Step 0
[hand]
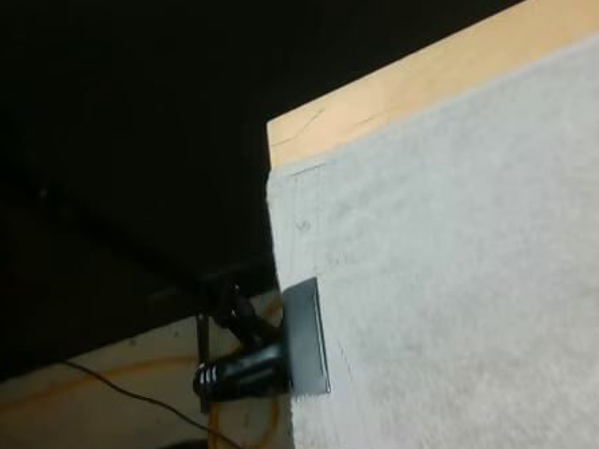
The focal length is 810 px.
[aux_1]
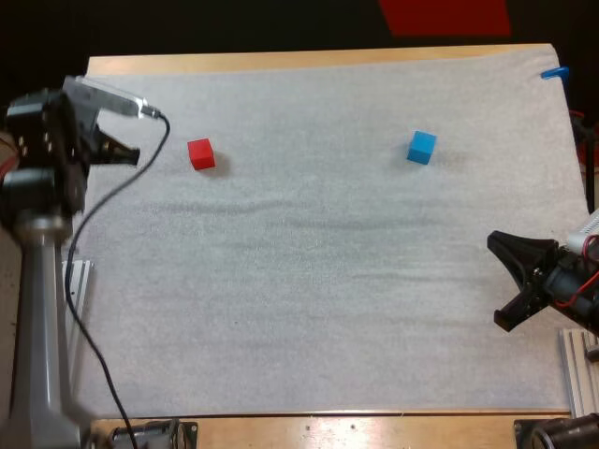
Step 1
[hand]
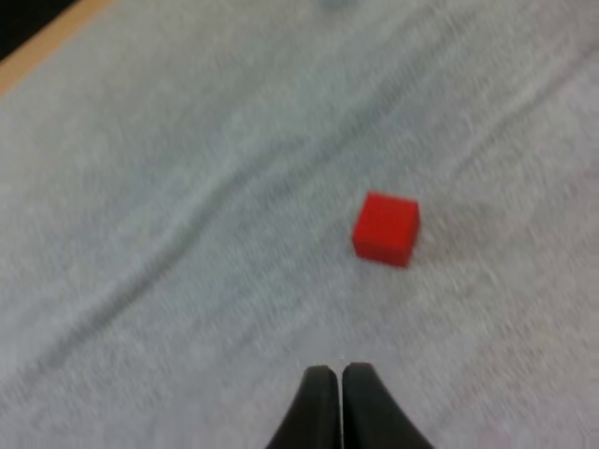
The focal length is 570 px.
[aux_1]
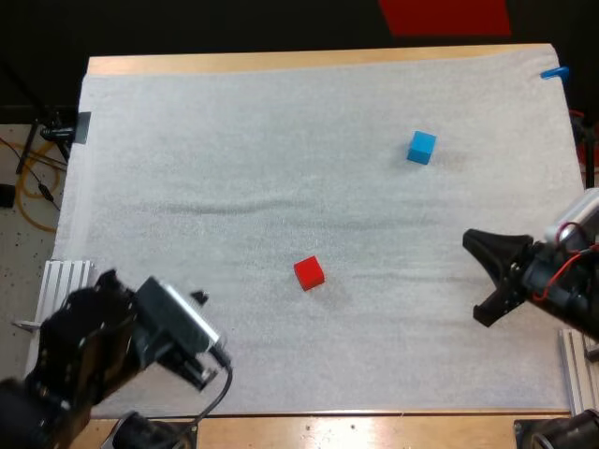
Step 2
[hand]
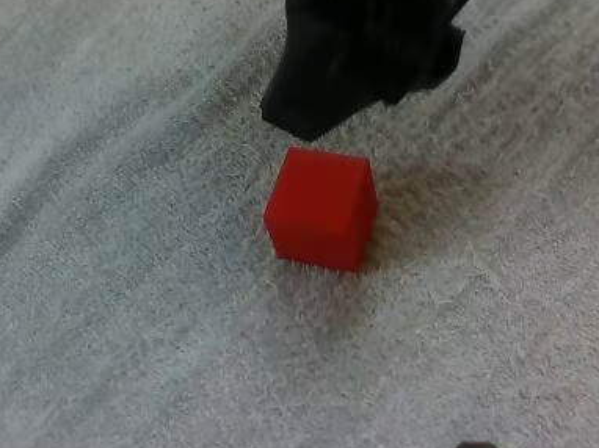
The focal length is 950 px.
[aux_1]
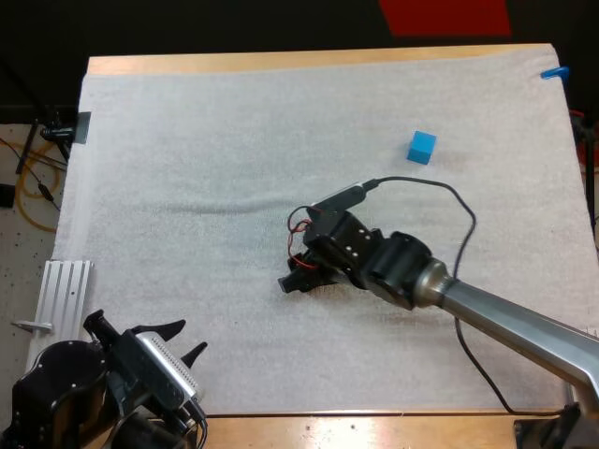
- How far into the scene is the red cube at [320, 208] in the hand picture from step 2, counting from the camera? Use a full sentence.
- Measured from the camera, the red cube at [320, 208] in the hand picture from step 2 is 41.3 cm away.
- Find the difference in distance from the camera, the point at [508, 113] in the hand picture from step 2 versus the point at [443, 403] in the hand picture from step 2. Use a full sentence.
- The additional distance from the camera to the point at [508, 113] in the hand picture from step 2, beyond the point at [443, 403] in the hand picture from step 2, is 6.8 cm.
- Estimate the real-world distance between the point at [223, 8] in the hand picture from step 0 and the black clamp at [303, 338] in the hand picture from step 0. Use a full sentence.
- In the real scene, the point at [223, 8] in the hand picture from step 0 and the black clamp at [303, 338] in the hand picture from step 0 are separated by 38.3 cm, point to point.
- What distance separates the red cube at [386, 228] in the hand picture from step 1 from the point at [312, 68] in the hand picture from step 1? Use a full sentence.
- The real-world distance between the red cube at [386, 228] in the hand picture from step 1 and the point at [312, 68] in the hand picture from step 1 is approximately 20.2 cm.
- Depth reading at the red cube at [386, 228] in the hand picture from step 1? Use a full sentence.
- The estimated depth of the red cube at [386, 228] in the hand picture from step 1 from the camera is 40.1 cm.
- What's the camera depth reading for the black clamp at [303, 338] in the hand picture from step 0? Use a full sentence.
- Relative to the camera, the black clamp at [303, 338] in the hand picture from step 0 sits at a depth of 46.7 cm.
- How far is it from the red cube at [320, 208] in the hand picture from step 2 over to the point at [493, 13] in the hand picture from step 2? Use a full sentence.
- The distance separating the red cube at [320, 208] in the hand picture from step 2 and the point at [493, 13] in the hand picture from step 2 is roughly 16.6 cm.
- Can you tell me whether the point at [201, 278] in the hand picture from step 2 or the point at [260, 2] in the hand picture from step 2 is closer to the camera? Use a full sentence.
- Out of the point at [201, 278] in the hand picture from step 2 and the point at [260, 2] in the hand picture from step 2, closest to the camera is the point at [201, 278] in the hand picture from step 2.
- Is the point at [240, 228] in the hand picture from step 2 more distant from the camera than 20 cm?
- yes
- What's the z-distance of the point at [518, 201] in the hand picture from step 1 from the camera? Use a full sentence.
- By my estimate, the point at [518, 201] in the hand picture from step 1 is 43.2 cm from the camera.
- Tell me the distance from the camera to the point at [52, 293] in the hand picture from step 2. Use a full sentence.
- The estimated depth of the point at [52, 293] in the hand picture from step 2 from the camera is 45.9 cm.
